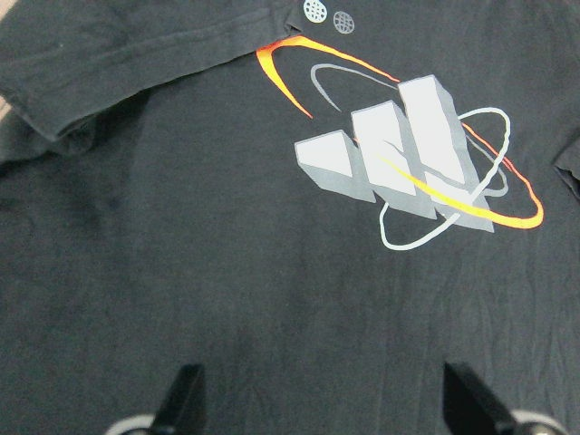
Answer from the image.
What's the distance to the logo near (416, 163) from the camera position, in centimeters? ~31.6 cm
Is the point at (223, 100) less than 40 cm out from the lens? yes
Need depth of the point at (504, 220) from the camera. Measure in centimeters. ~33.8 cm
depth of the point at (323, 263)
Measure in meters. ~0.269 m
